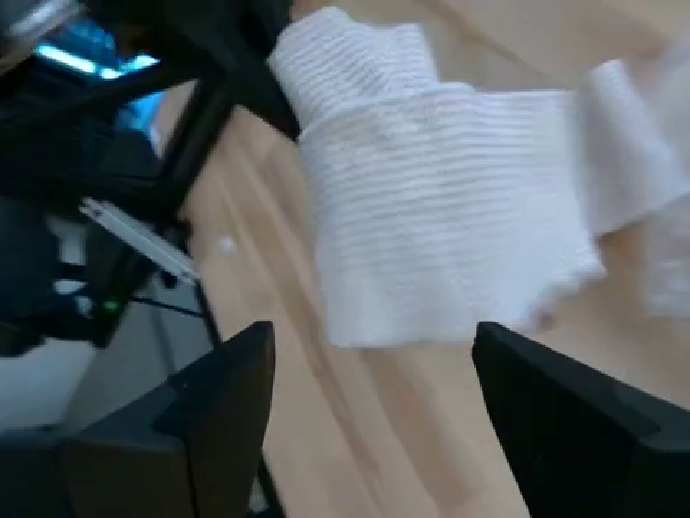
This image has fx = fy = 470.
What distance is the spot at pixel 522,108 from the camera at? Report lengths in metres. Round it. -> 0.15
distance from camera to the spot at pixel 562,376? Report lengths in metres. Round it. -> 0.08
What's the extra depth of the spot at pixel 559,205 beyond the spot at pixel 552,361? Report lengths in metres. Round it. -> 0.08
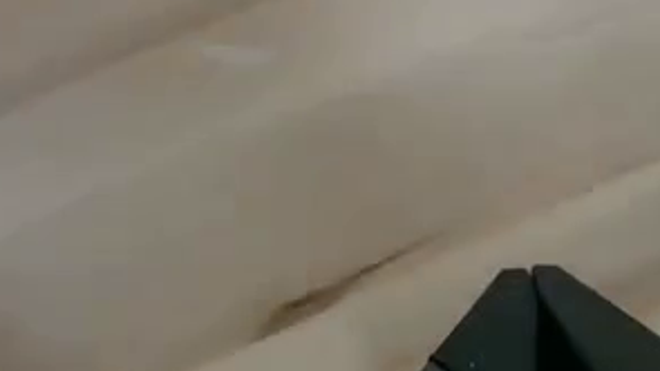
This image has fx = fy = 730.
What distance is the spot at pixel 186,30 from the camera at? Report lengths in metres. Round it. -> 0.15
distance from camera to the spot at pixel 327,43? Report lengths in metres. Round it. -> 0.15
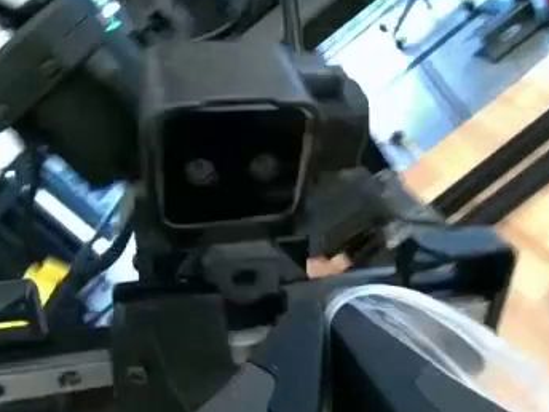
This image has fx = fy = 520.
What distance is the spot at pixel 174,238 from the camera at? Report lengths in metres. Round it. -> 0.16
distance from camera to the spot at pixel 15,27? Report lengths in metres. Round it. -> 0.18
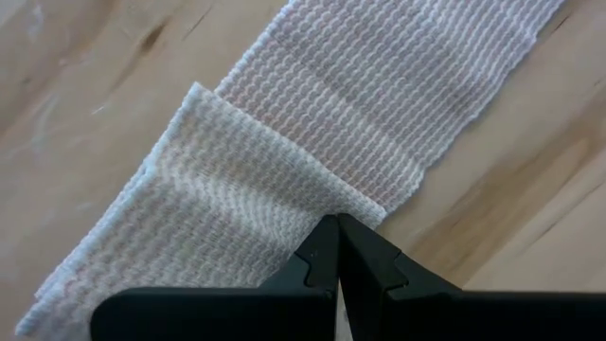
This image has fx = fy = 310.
What distance is the spot at pixel 542,278 from the camera at? Report lengths in metres. Round it. -> 0.13
distance from camera to the spot at pixel 505,94? Report lengths in metres. Round it. -> 0.11
